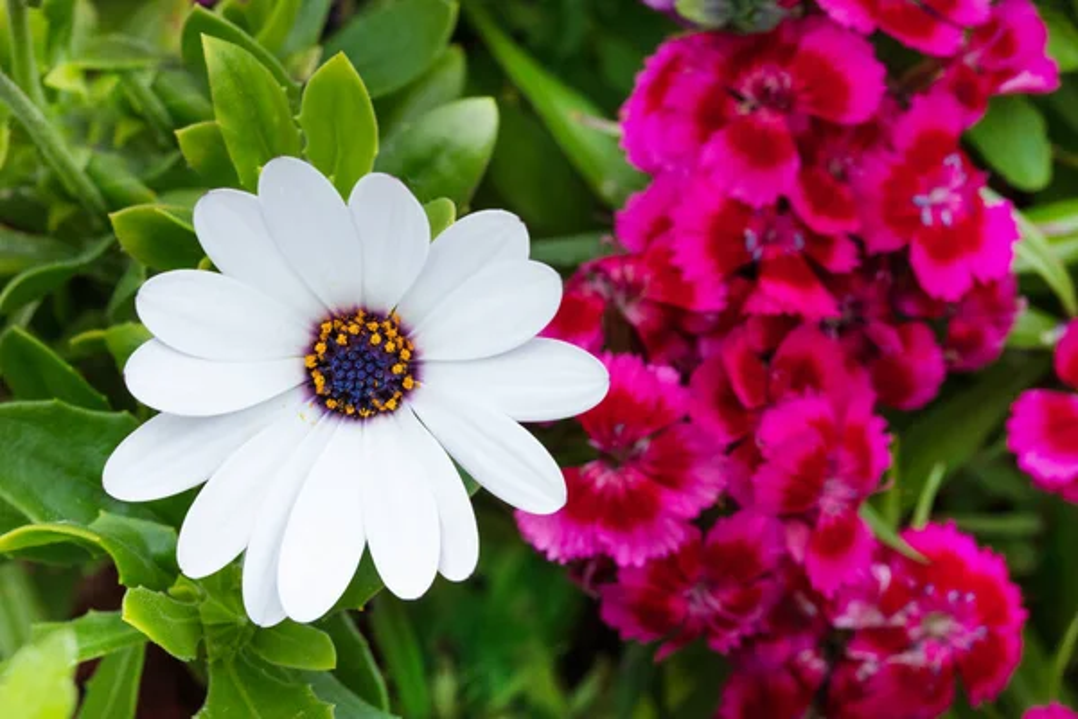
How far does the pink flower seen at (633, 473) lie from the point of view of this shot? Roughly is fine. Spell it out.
Twenty-one centimetres.

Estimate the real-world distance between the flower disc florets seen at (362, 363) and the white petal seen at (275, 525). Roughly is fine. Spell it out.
Two centimetres.

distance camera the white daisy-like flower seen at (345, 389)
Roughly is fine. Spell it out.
Nineteen centimetres.

